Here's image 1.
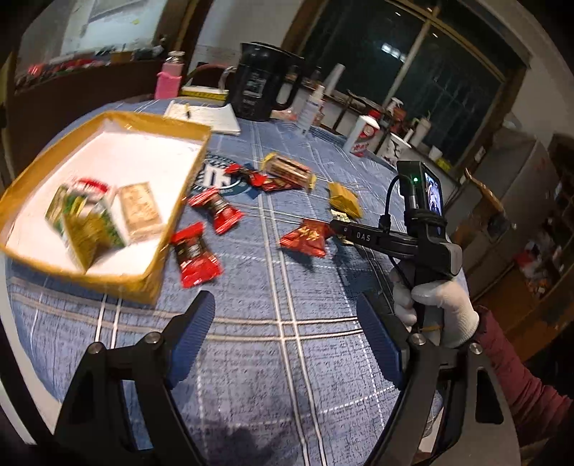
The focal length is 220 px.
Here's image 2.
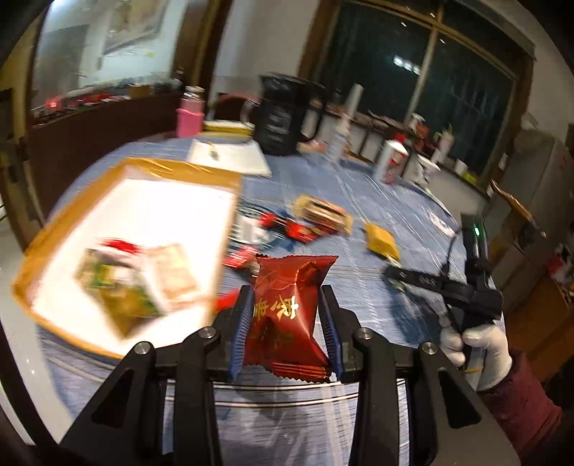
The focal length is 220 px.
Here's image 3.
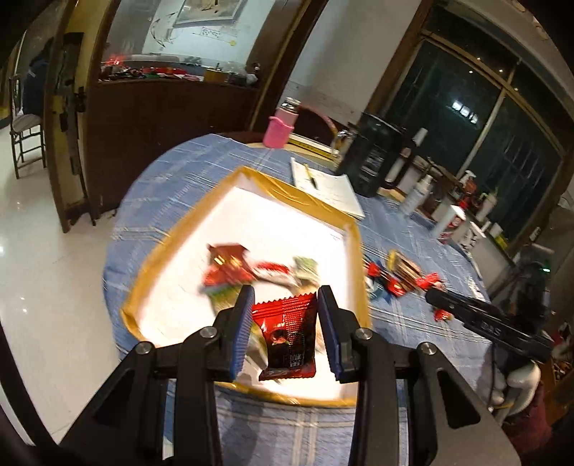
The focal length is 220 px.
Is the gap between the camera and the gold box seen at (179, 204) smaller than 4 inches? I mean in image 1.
no
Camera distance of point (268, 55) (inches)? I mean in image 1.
approx. 17.8 inches
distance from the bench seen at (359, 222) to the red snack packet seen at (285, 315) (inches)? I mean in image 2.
approx. 14.1 inches
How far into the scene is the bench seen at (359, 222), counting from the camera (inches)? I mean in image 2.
approx. 16.3 inches
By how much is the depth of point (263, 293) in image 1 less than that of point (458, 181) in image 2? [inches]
44.6 inches
